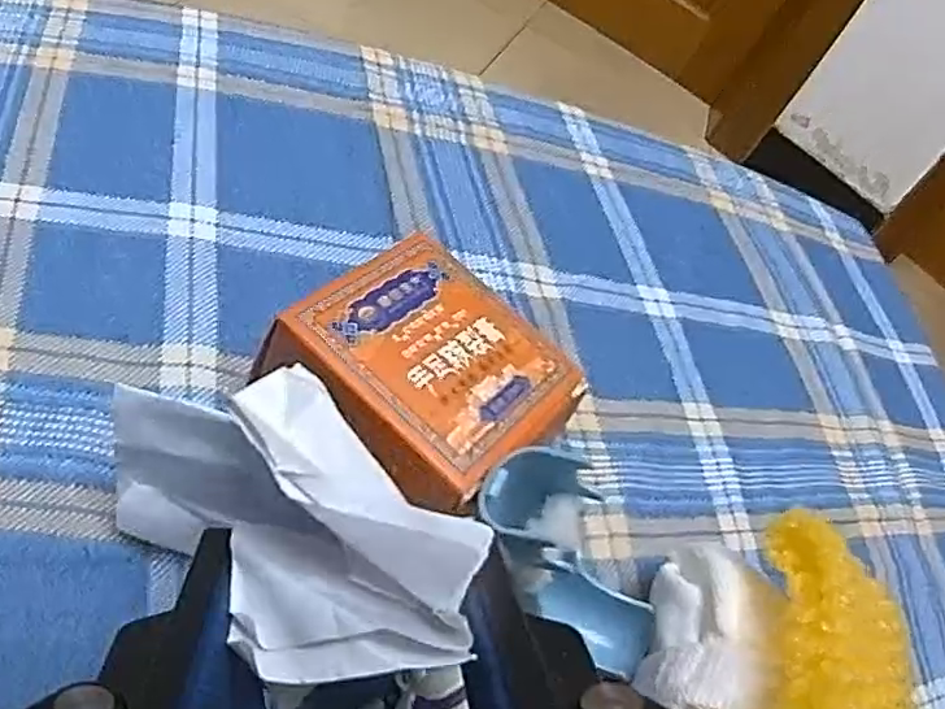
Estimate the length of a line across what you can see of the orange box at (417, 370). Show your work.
True size ≈ 4.5 cm
Edge pixels: (324, 289), (510, 451)
Size in pixels = √((510 - 324)² + (451 - 289)²) = 247 px
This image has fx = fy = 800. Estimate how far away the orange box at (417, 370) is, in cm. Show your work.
Depth = focal length · true size / size in pixels = 800 · 4.5 / 247 = 14.6 cm
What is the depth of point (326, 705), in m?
0.144
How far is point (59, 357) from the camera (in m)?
0.171
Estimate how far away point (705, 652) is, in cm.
14.2
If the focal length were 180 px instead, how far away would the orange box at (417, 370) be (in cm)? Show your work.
Depth = focal length · true size / size in pixels = 180 · 4.5 / 247 = 3.3 cm
